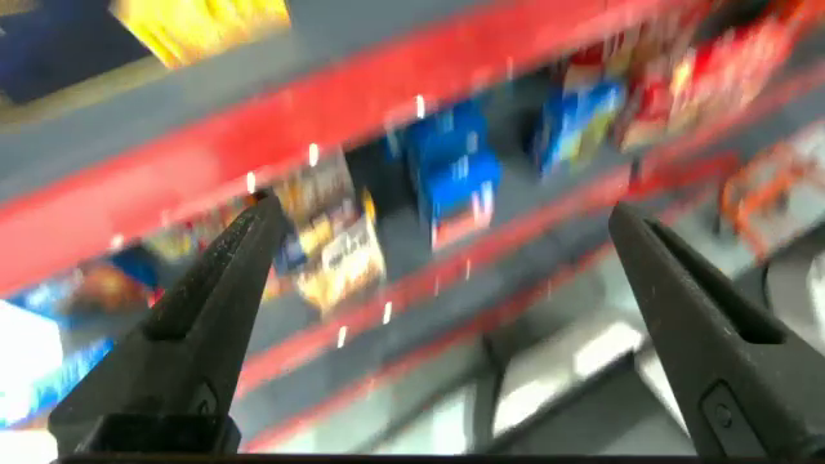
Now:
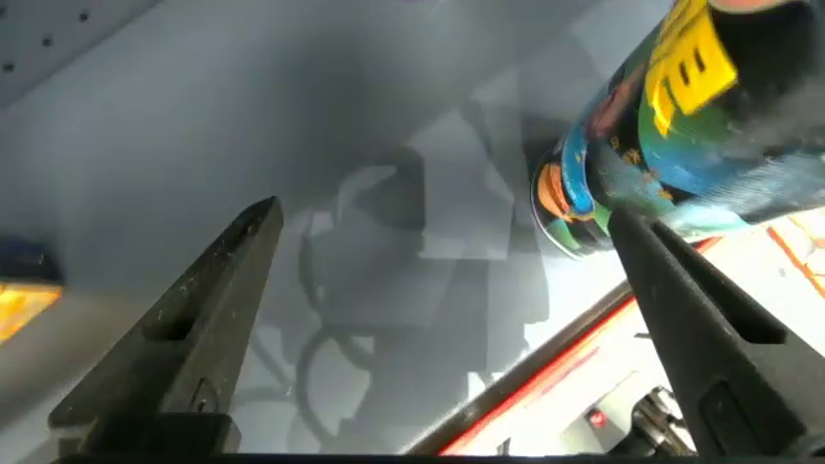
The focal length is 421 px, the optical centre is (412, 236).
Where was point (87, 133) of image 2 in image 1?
out of view
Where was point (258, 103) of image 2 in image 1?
out of view
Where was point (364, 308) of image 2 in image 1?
out of view
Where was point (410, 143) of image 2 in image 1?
out of view
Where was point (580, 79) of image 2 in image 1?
out of view
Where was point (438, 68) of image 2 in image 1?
out of view
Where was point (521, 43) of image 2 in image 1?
out of view
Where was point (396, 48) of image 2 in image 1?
out of view
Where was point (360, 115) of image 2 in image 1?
out of view
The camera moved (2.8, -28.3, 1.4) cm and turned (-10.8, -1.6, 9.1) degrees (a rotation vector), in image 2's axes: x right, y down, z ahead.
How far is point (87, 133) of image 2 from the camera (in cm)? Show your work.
Match in image 1: out of view, so can't triangulate
Depth: about 22.7 cm
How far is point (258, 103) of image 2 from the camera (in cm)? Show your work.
Match in image 1: out of view, so can't triangulate
Depth: about 22.3 cm
